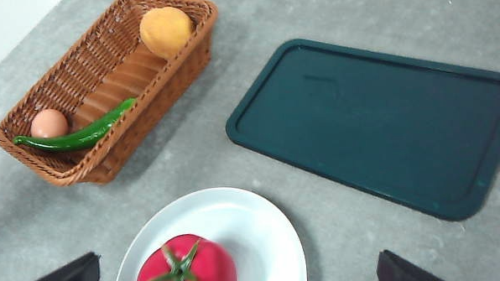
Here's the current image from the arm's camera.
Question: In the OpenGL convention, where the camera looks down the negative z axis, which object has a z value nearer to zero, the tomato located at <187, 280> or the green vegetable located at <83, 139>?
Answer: the tomato

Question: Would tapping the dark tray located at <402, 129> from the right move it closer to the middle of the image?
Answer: yes

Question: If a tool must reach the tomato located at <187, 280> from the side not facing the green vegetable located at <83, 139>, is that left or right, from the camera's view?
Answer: right

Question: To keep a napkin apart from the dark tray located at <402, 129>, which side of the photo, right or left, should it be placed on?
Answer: left

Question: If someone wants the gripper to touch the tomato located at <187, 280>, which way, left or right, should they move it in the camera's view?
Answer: left

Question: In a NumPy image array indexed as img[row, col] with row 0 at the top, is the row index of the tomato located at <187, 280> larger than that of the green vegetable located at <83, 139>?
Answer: yes

